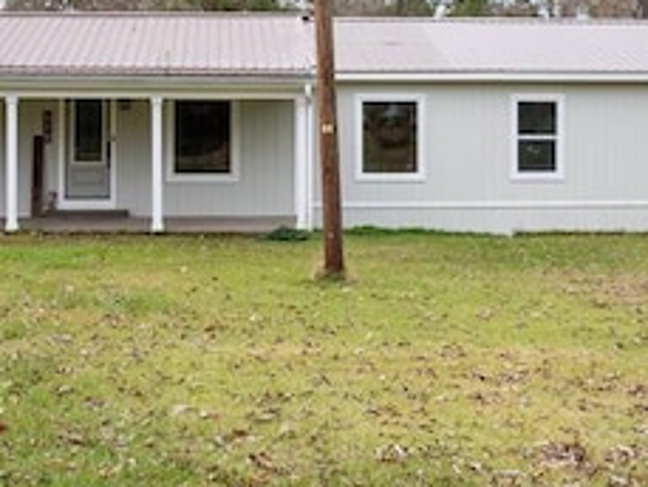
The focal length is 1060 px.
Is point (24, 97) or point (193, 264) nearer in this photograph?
point (193, 264)

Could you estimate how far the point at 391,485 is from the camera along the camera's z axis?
4990mm

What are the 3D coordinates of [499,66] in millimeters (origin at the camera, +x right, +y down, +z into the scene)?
(2854, -2890, 17047)

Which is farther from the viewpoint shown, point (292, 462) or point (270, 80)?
point (270, 80)

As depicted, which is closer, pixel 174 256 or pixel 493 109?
pixel 174 256

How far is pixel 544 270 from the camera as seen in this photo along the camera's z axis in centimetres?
1270

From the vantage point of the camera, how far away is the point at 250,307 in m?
9.50

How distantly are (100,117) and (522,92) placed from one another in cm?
692

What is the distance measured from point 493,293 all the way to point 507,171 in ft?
22.3

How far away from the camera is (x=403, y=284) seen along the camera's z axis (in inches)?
439

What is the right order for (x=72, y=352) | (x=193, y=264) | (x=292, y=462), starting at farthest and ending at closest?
(x=193, y=264) > (x=72, y=352) > (x=292, y=462)

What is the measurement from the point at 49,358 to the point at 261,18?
12.9m

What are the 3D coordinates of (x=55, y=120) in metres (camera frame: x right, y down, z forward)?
(-4.42, -2.03, 17.12)

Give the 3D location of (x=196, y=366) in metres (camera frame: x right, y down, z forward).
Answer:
(-0.84, 0.80, 7.12)

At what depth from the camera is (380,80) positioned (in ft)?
54.6

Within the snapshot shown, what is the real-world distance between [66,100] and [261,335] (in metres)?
9.90

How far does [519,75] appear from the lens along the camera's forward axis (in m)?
16.9

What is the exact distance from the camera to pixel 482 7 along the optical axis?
40.1 m

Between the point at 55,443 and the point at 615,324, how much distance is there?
5409mm

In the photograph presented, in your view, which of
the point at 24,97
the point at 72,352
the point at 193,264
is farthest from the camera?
the point at 24,97

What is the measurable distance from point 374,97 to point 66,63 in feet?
16.0

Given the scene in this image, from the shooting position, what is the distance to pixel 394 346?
8.01m

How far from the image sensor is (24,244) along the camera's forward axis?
13.8 metres
